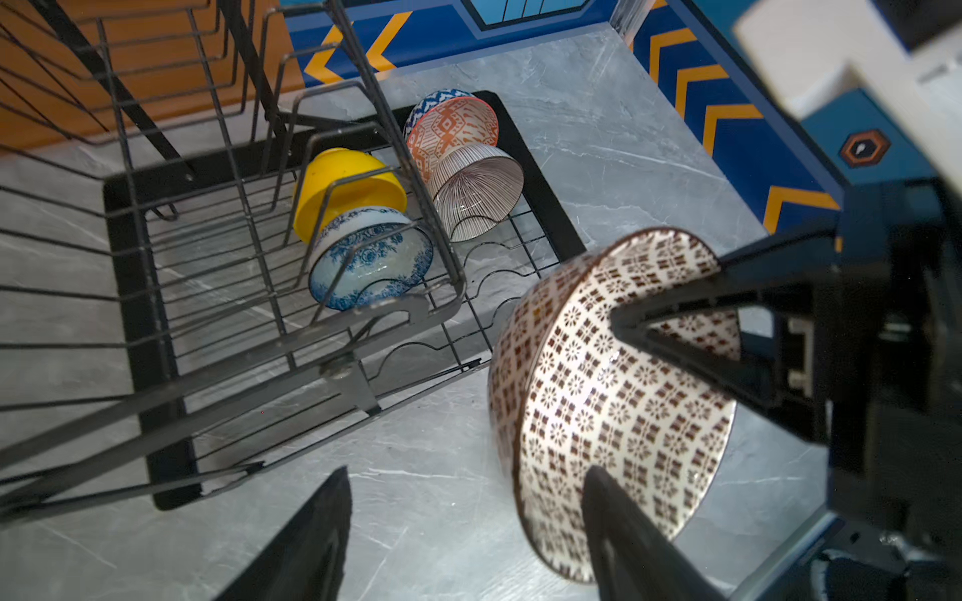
How far forward, along the gripper's axis, is the blue-white floral bowl at [436, 98] from the tips of the jaws? I need it in cm.
32.6
Move the jaws to point at the blue-white floral bowl at [436, 98]: how far each way? I need it in cm. Count right and up as positive.
(-2.9, +10.0)
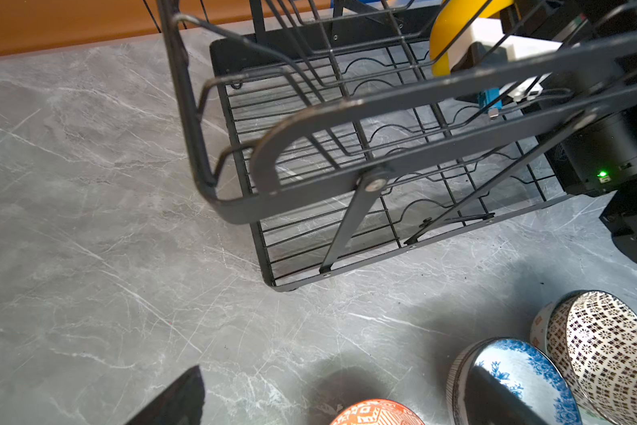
How far forward, along the gripper's axis, is the dish rack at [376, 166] from the tips of the jaws? I need it in cm.
2.9
Move the jaws to point at the dish rack: how far each way? I need it in cm. Count right and up as positive.
(+1.4, +6.4)
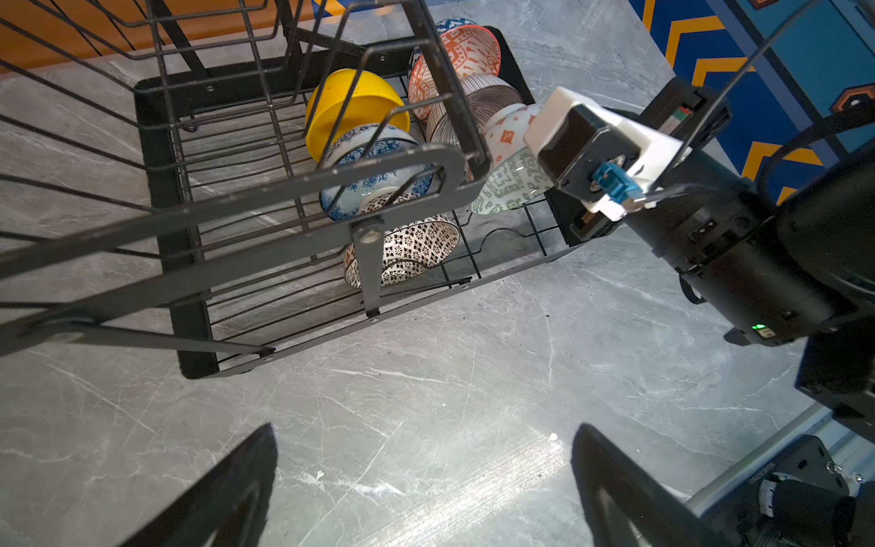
How far forward, along the gripper's axis, is the yellow bowl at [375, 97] from the tips of the jaws? I need it in cm.
26.0
Move the jaws to point at the yellow bowl: how far each way? I need it in cm. Use signs: + is right and up.
(-4.4, +9.2)
